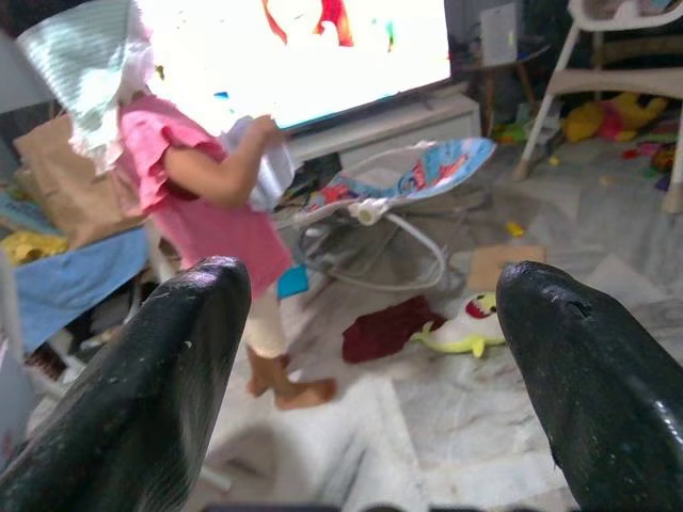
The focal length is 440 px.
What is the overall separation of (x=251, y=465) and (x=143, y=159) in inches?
28.86

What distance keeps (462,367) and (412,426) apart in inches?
7.60

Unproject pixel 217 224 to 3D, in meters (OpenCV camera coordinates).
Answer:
(-0.206, -0.048, 0.693)

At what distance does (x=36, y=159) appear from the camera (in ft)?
3.790

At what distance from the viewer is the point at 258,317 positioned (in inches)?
32.14

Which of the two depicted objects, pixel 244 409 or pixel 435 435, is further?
pixel 244 409

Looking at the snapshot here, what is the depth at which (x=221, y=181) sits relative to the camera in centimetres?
58.7

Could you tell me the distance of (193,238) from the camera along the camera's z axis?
0.672 metres

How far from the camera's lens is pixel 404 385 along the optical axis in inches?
41.33

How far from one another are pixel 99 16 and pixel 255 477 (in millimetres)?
907

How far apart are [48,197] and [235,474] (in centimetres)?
88.1

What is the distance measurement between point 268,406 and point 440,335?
1.553ft

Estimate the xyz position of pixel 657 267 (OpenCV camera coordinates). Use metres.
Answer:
(0.825, 0.033, 1.144)

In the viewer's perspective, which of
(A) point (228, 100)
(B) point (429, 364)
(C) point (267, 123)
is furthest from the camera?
(A) point (228, 100)

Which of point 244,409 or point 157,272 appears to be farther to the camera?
point 157,272

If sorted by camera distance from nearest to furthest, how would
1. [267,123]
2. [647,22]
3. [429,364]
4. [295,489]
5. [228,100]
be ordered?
[267,123]
[295,489]
[429,364]
[647,22]
[228,100]

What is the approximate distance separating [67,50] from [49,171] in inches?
27.97

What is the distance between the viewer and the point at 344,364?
45.37 inches

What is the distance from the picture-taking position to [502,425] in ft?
3.006

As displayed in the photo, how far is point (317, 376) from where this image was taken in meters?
1.144

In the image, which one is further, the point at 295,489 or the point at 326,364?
the point at 326,364

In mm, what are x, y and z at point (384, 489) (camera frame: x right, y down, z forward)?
(78, 474, 874)

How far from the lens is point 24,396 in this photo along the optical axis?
25.82 inches
